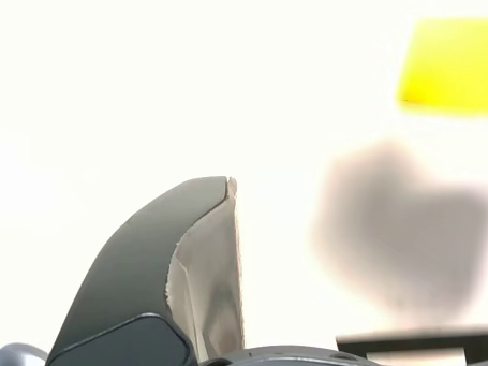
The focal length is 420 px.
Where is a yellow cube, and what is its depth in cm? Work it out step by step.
Position in the image: (461, 59)
Endpoints: (457, 114), (465, 19)
Span in the image = √((465 - 457)² + (114 - 19)²) = 95 px
Actual span ≈ 4.5 cm
Distance = focal length · actual span / span in the image = 420 · 4.5 / 95 = 19.9 cm
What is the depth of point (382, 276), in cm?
26.3
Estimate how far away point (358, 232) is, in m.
0.257
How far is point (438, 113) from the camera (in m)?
0.218
